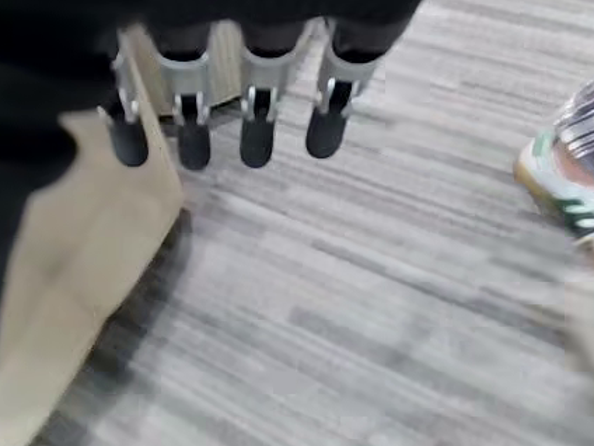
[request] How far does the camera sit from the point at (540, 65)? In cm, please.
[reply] 88.4 centimetres.
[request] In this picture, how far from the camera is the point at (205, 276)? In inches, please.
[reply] 25.8 inches.
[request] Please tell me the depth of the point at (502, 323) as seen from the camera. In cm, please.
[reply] 62.8 centimetres.
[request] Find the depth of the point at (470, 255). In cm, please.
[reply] 68.1 centimetres.
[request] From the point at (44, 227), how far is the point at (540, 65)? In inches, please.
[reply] 34.6 inches.
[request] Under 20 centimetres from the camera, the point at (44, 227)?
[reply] No.
